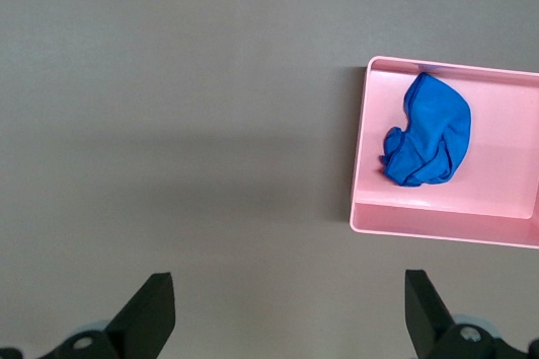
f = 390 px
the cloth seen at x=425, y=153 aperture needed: 0.100 m
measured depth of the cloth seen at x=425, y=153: 0.585 m
